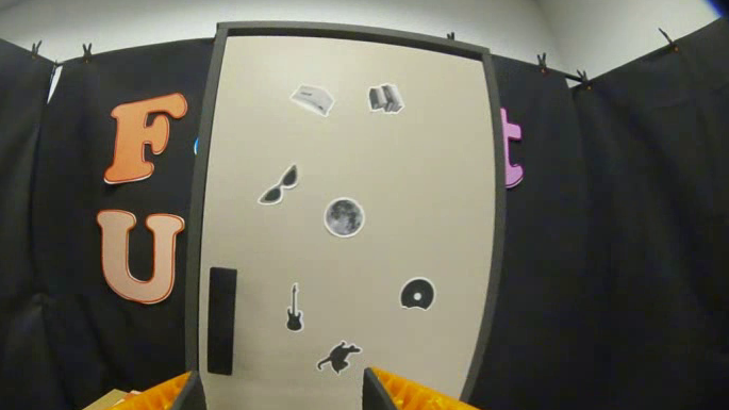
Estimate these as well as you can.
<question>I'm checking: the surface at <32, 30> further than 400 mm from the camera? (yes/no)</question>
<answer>yes</answer>
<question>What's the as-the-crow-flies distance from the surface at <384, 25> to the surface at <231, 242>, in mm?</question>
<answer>1193 mm</answer>
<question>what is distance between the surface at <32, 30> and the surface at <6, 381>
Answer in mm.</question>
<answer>1811 mm</answer>
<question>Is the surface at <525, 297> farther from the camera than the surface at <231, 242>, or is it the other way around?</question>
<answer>the surface at <525, 297></answer>
